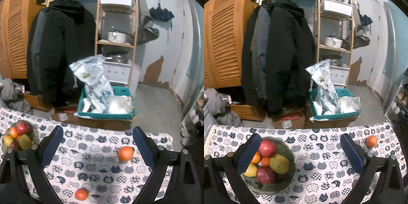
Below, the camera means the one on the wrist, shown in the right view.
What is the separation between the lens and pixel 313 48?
66.4cm

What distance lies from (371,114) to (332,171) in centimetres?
115.2

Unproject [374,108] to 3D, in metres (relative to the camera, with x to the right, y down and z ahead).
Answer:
(1.072, 0.090, 1.216)

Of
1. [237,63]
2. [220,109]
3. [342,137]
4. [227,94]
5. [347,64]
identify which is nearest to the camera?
[342,137]

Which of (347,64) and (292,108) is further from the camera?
(347,64)

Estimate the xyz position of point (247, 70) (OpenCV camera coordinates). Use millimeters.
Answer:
(-353, -200, 487)

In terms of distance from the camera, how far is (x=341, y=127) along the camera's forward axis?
68.4 cm

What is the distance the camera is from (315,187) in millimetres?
235

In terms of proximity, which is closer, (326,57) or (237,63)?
(237,63)

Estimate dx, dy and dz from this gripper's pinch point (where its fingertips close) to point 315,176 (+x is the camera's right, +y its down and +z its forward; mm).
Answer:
(47, 228, 141)

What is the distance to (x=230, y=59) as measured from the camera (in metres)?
0.482

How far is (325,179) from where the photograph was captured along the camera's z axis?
26.9 cm

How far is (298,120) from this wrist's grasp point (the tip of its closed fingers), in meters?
0.669

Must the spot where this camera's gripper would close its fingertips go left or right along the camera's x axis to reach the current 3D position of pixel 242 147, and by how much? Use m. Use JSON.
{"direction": "left", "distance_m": 0.052}

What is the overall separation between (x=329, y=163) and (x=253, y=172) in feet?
0.973

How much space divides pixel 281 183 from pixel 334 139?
30.2cm

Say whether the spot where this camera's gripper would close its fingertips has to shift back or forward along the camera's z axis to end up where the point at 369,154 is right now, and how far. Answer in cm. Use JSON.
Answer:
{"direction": "back", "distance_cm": 6.5}

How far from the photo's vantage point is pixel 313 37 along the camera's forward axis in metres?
0.824

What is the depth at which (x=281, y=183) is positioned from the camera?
254 millimetres

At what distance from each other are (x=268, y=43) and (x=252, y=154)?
517 millimetres

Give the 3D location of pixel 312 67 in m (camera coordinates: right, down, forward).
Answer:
(0.038, -0.192, 0.509)

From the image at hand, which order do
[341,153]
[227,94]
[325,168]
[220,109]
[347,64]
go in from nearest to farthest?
[325,168] < [341,153] < [220,109] < [227,94] < [347,64]

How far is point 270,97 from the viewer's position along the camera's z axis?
55.1 centimetres

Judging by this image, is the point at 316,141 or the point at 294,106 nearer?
the point at 316,141

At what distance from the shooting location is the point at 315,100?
0.738 m

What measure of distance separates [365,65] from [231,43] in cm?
196.5

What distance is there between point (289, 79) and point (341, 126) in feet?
1.650
